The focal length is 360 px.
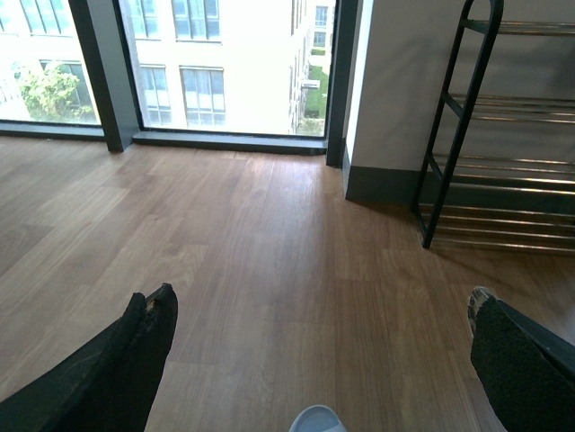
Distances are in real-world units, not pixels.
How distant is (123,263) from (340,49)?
34.12 inches

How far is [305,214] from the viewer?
1.026 meters

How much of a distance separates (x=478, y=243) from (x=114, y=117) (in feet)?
4.185

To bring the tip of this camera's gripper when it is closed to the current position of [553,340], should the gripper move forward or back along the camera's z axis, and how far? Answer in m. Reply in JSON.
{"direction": "back", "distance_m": 0.026}

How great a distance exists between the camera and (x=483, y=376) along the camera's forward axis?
3.58 inches

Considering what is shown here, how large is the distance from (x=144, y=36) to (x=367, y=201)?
105.9 centimetres

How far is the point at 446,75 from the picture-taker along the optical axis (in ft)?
2.806

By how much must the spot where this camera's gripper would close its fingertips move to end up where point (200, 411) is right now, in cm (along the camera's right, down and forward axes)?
(-14.3, 27.8, 45.7)

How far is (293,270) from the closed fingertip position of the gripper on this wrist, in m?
0.721

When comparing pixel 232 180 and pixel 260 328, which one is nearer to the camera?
pixel 260 328

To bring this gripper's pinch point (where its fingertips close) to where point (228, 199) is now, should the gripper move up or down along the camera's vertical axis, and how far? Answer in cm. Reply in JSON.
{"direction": "up", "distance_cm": 8.5}

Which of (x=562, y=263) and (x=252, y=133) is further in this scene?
(x=252, y=133)

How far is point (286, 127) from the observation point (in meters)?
1.498

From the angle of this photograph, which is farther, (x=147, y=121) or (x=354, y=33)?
(x=147, y=121)

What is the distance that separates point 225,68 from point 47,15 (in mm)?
695

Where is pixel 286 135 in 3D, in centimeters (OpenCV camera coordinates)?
(-0.2, -35.2, 149.2)

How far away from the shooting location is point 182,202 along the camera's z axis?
107.8 cm

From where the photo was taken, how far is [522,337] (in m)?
0.078

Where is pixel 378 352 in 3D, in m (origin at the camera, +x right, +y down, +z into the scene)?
(0.167, 0.239, 0.649)

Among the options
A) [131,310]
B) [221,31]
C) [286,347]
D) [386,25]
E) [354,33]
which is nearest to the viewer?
[131,310]

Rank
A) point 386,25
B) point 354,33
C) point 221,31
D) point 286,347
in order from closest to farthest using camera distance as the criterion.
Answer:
point 286,347, point 386,25, point 354,33, point 221,31

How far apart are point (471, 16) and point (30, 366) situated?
3.610 ft

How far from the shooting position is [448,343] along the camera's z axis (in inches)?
26.14

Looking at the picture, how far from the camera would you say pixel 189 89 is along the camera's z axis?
4.796ft

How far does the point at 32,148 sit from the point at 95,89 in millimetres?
409

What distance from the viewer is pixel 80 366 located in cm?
6.7

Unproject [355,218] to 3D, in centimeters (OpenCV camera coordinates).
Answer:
(19.2, -0.6, 100.7)
